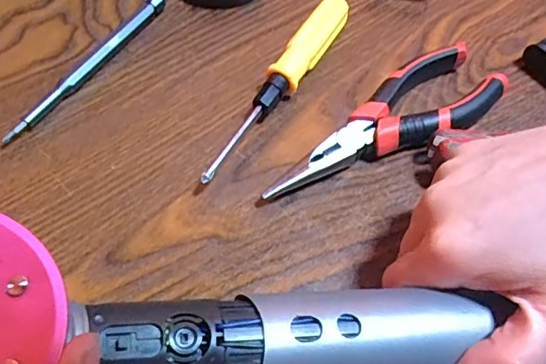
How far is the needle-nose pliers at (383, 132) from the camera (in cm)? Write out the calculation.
Edges: (267, 190), (500, 98)
Real size across the view ≈ 14.0 cm
Size in pixels = √((500 - 267)² + (190 - 98)²) = 251 px
Focal length ≈ 530 px
Depth = focal length × real size / size in pixels = 530 × 14.0 / 251 = 29.6 cm
